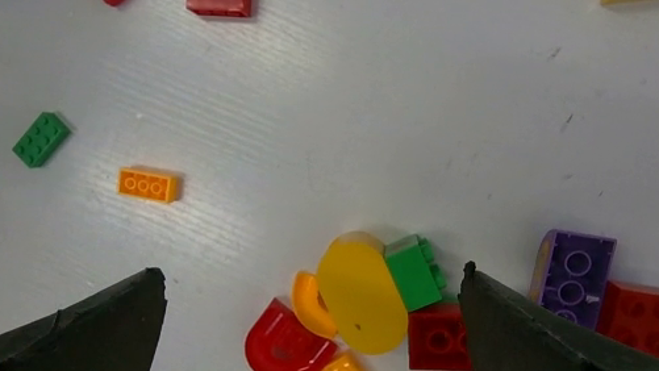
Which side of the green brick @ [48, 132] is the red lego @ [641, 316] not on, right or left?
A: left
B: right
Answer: A
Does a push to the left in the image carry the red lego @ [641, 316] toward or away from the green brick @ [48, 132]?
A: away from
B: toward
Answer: B
